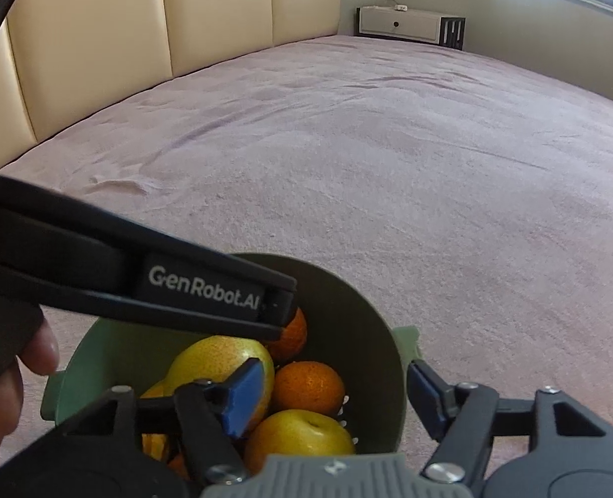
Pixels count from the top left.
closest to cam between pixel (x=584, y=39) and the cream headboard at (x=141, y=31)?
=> Going with the cream headboard at (x=141, y=31).
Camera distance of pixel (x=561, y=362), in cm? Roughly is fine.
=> That's 24 centimeters.
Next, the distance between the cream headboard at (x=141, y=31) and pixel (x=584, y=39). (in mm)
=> Straight line: 2035 millimeters.
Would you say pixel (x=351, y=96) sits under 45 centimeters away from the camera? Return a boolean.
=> false
